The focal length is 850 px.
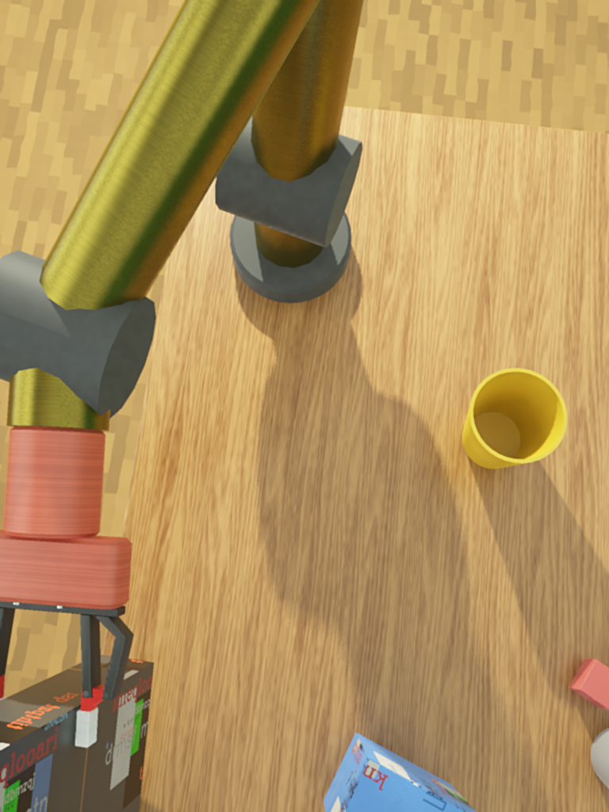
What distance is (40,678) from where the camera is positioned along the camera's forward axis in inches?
61.79

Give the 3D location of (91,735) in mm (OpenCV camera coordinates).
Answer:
(-151, 234, 605)

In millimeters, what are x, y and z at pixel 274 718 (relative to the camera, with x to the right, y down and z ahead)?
(-28, 291, 792)

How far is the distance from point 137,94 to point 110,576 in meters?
0.328

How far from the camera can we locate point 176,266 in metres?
0.902

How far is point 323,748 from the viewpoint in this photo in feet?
2.578

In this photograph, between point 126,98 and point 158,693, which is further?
point 126,98

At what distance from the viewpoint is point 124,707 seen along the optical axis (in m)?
0.689

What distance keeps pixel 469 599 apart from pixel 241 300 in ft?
1.246

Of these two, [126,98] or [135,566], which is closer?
[135,566]

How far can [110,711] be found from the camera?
2.171ft

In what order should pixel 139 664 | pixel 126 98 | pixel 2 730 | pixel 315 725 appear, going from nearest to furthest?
pixel 2 730 < pixel 139 664 < pixel 315 725 < pixel 126 98

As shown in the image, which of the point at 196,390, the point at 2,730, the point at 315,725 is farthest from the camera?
the point at 196,390

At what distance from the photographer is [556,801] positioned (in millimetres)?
776

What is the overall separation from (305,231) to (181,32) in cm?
23.3

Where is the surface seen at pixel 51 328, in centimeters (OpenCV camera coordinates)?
(-17.5, -5.3, 58.8)

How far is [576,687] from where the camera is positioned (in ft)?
2.561

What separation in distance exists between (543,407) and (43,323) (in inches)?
17.93

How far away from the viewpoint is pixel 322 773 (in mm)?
780

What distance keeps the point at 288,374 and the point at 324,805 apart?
1.330ft

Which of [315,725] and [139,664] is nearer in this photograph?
[139,664]

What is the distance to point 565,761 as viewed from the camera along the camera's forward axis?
0.784 meters

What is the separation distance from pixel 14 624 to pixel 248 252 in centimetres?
104.0
